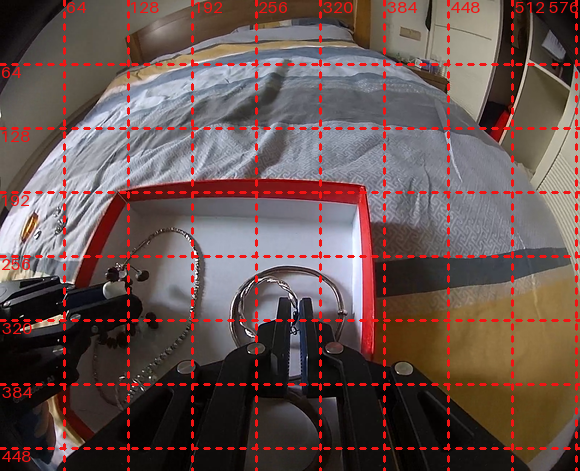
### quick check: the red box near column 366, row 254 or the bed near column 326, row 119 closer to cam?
the red box

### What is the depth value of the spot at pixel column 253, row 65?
48.6 cm

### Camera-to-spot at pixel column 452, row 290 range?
11.8 cm

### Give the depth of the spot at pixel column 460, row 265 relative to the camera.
12.5 cm

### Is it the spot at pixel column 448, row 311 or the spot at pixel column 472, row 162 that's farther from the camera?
the spot at pixel column 472, row 162

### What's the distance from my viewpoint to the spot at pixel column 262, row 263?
14.5 cm

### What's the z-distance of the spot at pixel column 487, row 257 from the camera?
12.5 cm

